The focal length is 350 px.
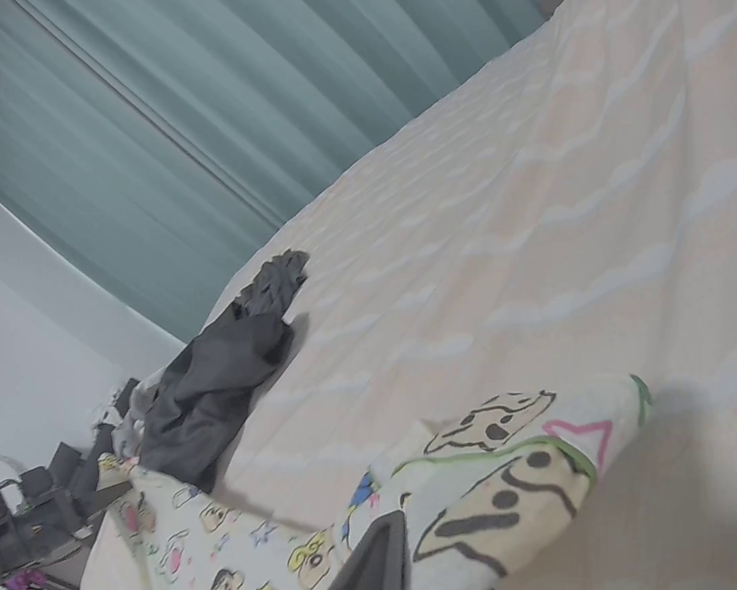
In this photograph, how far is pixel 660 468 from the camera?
0.298ft

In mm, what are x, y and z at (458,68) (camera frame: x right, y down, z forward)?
(292, -785, 1076)

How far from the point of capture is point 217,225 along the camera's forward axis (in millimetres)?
1740

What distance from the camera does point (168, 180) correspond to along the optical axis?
158.2cm

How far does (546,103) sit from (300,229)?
830 mm

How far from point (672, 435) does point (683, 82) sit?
0.19 meters

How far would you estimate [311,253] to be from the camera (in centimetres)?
76.7

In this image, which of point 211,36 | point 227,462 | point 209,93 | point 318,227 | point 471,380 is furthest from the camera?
point 209,93

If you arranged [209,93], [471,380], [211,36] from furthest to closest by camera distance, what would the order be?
[209,93] → [211,36] → [471,380]

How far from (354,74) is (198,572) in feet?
4.53

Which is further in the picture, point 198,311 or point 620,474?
point 198,311

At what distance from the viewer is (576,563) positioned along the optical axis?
0.301 feet

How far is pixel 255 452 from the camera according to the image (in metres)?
0.36

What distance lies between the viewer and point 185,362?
0.59 metres

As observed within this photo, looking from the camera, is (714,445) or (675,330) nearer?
(714,445)

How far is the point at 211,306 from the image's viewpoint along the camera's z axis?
2200 mm

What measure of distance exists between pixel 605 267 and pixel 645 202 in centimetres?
4.5

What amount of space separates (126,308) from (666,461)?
294.9 centimetres

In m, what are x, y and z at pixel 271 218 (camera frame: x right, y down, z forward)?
(-0.465, -0.368, 1.655)

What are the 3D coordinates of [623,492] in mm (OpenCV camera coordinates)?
(93, 71, 96)

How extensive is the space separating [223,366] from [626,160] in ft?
1.51

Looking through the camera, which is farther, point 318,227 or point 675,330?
point 318,227

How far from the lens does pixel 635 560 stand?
0.08m
